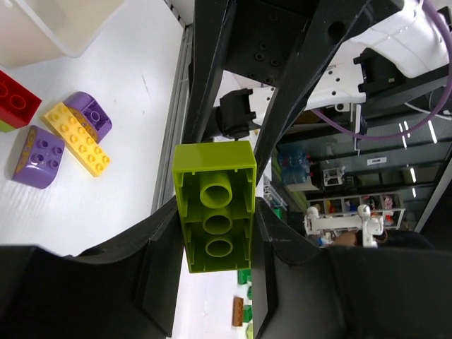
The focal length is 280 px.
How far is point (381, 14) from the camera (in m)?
0.25
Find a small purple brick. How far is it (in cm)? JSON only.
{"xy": [38, 165], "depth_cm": 28.0}
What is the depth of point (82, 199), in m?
0.34
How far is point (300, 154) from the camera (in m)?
4.42
